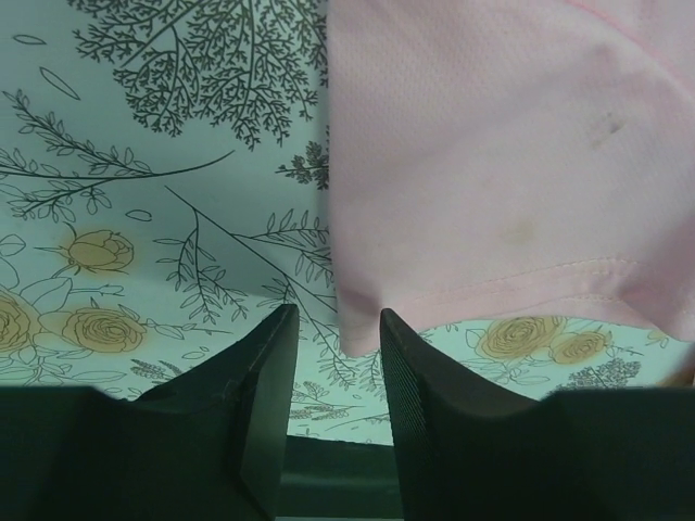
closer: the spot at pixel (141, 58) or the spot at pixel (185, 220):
spot at pixel (141, 58)
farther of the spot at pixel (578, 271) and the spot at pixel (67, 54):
spot at pixel (578, 271)
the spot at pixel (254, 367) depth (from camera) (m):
0.091
